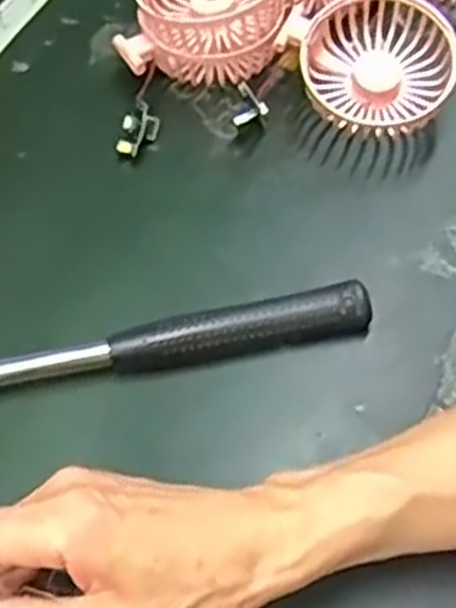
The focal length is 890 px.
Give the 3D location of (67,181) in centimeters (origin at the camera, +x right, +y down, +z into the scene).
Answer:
(-9.4, -7.2, 51.9)

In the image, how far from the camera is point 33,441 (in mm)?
432

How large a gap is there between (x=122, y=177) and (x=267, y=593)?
0.27m

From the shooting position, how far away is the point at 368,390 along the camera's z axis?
437 millimetres

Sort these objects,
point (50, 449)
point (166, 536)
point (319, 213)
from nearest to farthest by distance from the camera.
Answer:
point (166, 536)
point (50, 449)
point (319, 213)

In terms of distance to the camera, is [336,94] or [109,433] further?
[336,94]

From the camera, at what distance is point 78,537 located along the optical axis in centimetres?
31.1

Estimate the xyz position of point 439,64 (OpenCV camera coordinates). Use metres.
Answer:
(0.126, -0.143, 0.519)

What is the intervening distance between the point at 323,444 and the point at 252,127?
20.1cm

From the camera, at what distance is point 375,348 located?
1.481 ft

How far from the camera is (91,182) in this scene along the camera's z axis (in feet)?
1.70

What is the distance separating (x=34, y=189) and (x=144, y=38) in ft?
0.37

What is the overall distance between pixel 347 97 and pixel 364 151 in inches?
1.37

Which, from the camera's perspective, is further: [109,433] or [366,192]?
[366,192]

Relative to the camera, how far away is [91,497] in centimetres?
32.0

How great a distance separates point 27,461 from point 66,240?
0.13m

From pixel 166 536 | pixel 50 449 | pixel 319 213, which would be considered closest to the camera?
pixel 166 536

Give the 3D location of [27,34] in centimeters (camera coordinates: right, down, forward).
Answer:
(-13.3, -17.9, 58.5)

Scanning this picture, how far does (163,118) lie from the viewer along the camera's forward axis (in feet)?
1.76

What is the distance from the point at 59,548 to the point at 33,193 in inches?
10.20

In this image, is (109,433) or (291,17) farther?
(291,17)

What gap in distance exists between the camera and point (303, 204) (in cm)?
50.1

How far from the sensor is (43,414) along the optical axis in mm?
435
